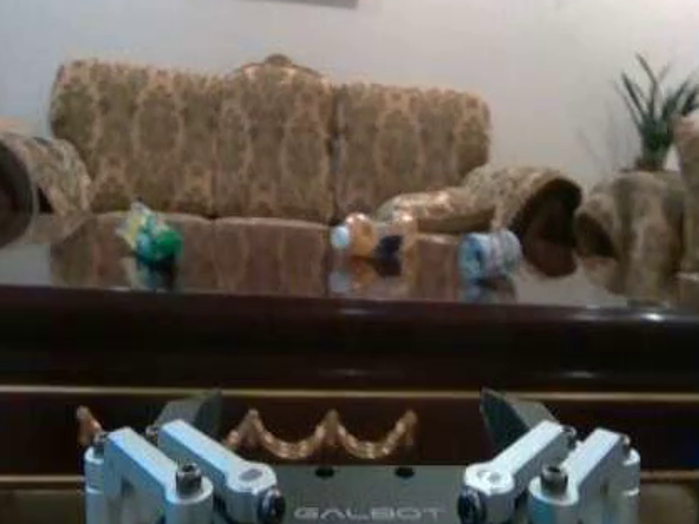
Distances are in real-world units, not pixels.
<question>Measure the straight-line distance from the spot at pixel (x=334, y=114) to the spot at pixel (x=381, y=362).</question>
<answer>About 1.92 metres.</answer>
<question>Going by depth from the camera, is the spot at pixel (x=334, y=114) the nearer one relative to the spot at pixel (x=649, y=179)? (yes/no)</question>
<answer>No.</answer>
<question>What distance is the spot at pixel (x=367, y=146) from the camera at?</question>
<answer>About 2.55 metres.</answer>
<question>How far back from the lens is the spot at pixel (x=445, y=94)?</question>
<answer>About 2.65 metres.</answer>
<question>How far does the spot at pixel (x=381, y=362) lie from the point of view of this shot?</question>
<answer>About 0.77 metres.</answer>
